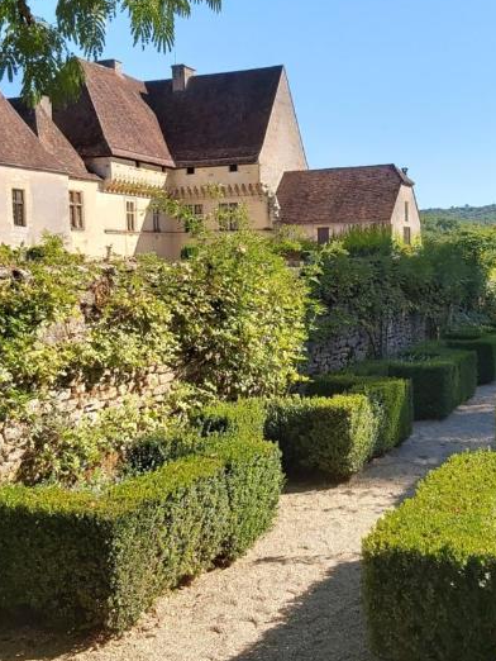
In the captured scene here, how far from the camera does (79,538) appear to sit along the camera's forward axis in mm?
5269

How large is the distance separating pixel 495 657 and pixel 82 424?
14.0ft

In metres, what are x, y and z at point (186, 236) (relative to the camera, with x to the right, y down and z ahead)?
(-2.52, -3.91, 32.41)

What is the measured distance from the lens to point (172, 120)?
118 ft

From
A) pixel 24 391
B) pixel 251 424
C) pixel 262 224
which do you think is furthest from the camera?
pixel 262 224

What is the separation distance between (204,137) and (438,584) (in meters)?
32.5

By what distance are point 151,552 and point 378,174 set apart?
31139mm

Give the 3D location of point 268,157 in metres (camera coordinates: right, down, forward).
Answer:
(0.94, -7.70, 34.69)

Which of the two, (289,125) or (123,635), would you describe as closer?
(123,635)

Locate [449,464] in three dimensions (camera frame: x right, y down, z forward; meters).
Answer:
(1.67, 1.10, 6.46)

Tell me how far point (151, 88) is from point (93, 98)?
727cm

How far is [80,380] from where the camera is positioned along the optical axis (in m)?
7.38

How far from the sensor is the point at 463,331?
1905cm

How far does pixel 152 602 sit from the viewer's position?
18.9ft

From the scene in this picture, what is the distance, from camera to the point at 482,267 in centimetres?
2588

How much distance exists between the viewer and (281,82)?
36.0 meters

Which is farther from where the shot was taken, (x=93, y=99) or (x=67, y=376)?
(x=93, y=99)

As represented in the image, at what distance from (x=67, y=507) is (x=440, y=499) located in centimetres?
256

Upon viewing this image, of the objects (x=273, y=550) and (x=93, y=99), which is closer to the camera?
(x=273, y=550)

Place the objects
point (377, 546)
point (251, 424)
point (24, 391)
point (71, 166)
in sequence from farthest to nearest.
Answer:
point (71, 166)
point (251, 424)
point (24, 391)
point (377, 546)

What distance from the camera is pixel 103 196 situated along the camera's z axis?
29.6 metres

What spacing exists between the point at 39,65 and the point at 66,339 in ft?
11.0

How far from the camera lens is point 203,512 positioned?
20.0 feet
